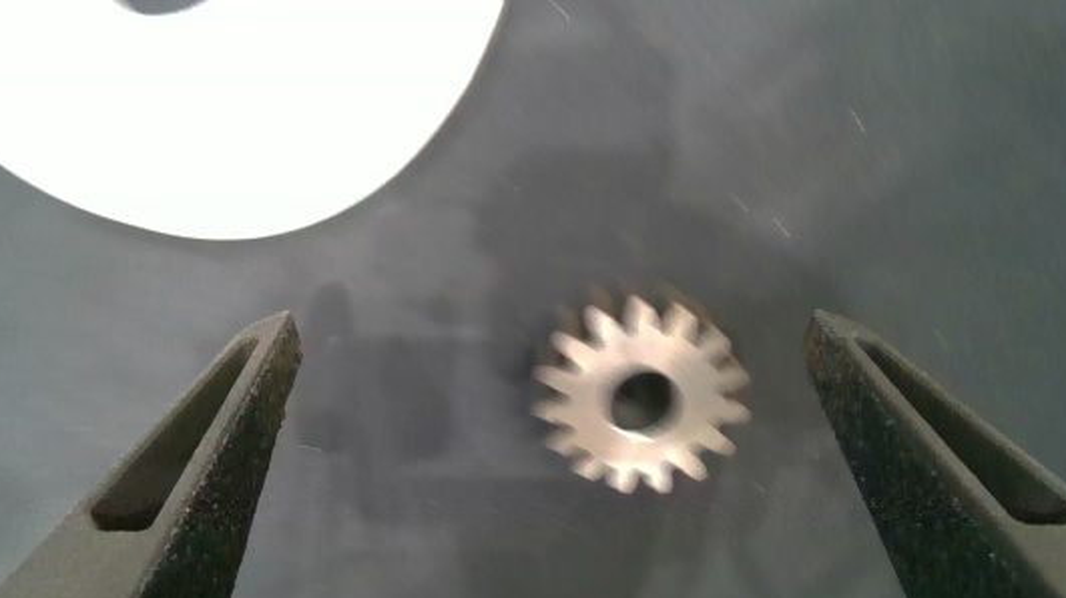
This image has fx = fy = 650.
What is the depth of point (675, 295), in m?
0.151
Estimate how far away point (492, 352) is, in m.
0.160
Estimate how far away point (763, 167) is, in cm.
14.0
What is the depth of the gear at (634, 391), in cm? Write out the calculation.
Actual span ≈ 3.9 cm
Endpoints: (563, 356), (730, 440)
Span in the image = √((730 - 563)² + (440 - 356)²) = 187 px
Distance = focal length · actual span / span in the image = 650 · 3.9 / 187 = 13.6 cm
